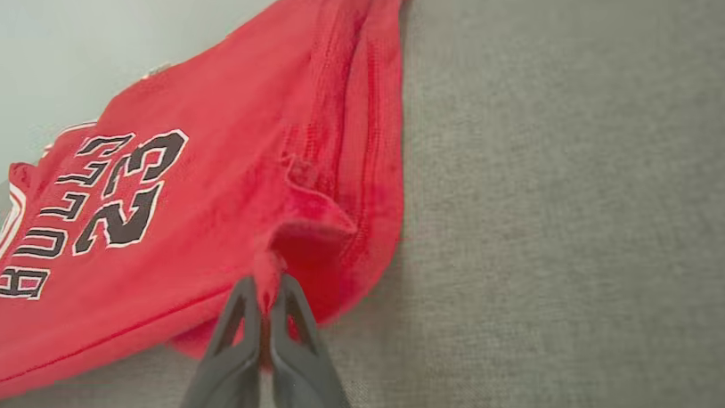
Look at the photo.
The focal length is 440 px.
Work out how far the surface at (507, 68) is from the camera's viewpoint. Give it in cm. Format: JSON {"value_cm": 23.2}
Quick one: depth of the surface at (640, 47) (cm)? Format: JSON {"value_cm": 20.4}
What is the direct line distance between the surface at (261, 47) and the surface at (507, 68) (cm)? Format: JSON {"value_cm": 14.9}
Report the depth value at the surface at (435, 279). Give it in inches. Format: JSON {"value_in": 6.8}
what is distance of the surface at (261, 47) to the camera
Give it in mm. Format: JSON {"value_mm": 290}
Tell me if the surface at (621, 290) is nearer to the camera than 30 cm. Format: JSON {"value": true}
